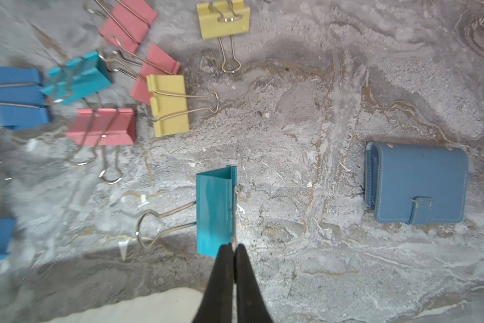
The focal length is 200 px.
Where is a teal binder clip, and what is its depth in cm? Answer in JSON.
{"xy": [81, 79], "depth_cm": 19.5}
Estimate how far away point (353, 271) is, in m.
0.23
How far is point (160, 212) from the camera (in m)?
0.21
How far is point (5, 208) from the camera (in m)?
0.20
